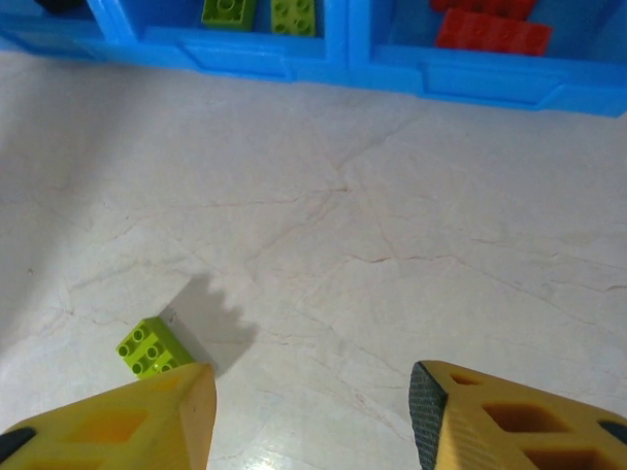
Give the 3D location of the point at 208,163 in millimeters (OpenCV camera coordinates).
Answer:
(-79, -54, 305)

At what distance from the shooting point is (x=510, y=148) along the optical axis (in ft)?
0.858

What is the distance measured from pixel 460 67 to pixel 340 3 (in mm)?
72

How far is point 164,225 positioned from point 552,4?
0.307 meters

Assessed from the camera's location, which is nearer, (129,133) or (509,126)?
(509,126)

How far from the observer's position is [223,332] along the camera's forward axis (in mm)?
291

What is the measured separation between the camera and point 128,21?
0.813 feet

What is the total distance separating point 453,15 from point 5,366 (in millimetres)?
426

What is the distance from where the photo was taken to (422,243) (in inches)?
10.55

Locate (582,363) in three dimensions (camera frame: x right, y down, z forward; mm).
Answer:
(161, 77, 243)

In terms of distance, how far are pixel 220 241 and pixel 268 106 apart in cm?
10.6

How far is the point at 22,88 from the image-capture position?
13.71 inches

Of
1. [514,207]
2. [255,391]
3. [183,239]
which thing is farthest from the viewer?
[183,239]

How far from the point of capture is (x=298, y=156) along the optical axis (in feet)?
0.953

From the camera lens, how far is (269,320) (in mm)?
284

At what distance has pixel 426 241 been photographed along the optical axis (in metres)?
0.267

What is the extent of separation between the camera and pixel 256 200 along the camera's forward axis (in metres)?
0.294

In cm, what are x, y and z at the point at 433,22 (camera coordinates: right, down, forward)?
(8.2, -14.5, 27.4)

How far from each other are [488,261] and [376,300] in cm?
7.5

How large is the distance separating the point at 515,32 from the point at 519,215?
0.112m

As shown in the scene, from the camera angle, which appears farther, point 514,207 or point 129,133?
point 129,133

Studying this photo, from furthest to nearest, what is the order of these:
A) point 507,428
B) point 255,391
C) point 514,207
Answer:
point 255,391 → point 514,207 → point 507,428
